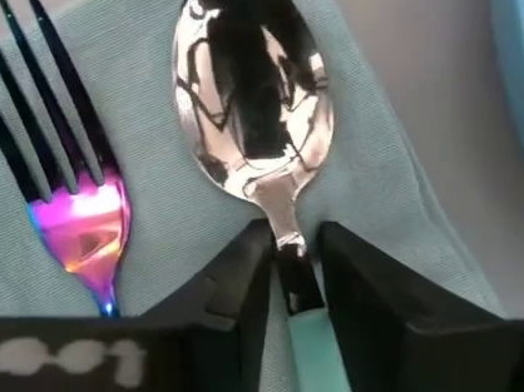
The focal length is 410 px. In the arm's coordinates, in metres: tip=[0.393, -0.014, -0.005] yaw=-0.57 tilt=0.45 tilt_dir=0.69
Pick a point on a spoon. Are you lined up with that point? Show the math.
Spoon: at (252, 104)
Going straight down, the gripper lands at: (298, 241)
Offset right in the picture ~ -0.014 m
Offset up in the picture ~ 0.035 m
Picture right, in the arm's axes = (cos(yaw), sin(yaw)) = (cos(-0.57), sin(-0.57)) = (0.842, -0.540)
Picture up, in the arm's axes = (-sin(yaw), cos(yaw)) = (0.540, 0.842)
Move = offset right * picture right + offset up * picture up = -0.014 * (0.842, -0.540) + 0.035 * (0.540, 0.842) = (0.007, 0.037) m
Target = tip + move = (0.393, -0.014) + (0.007, 0.037) = (0.400, 0.023) m
Distance to move = sqrt(0.007**2 + 0.037**2) = 0.038 m
Lined up (within 0.02 m)? 0.038 >= 0.02, so no
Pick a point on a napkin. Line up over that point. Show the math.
Napkin: at (360, 179)
Going straight down, the gripper lands at: (298, 241)
Offset right in the picture ~ 0.014 m
Offset up in the picture ~ 0.016 m
Picture right, in the arm's axes = (cos(yaw), sin(yaw)) = (cos(-0.57), sin(-0.57)) = (0.842, -0.540)
Picture up, in the arm's axes = (-sin(yaw), cos(yaw)) = (0.540, 0.842)
Move = offset right * picture right + offset up * picture up = 0.014 * (0.842, -0.540) + 0.016 * (0.540, 0.842) = (0.020, 0.006) m
Target = tip + move = (0.393, -0.014) + (0.020, 0.006) = (0.413, -0.008) m
Distance to move = sqrt(0.020**2 + 0.006**2) = 0.021 m
Lined up to begin with (within 0.02 m)? 0.021 >= 0.02, so no
